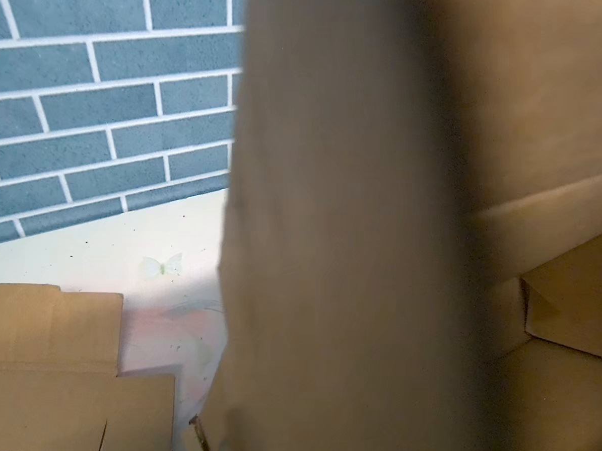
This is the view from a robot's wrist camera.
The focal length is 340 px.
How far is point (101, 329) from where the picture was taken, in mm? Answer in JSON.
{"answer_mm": 222}
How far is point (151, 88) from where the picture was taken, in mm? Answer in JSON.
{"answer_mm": 382}
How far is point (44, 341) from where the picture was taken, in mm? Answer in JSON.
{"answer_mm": 213}
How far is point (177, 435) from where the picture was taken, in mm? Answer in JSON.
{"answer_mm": 200}
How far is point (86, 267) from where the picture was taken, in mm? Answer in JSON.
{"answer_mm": 308}
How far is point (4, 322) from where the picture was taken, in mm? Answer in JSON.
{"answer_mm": 211}
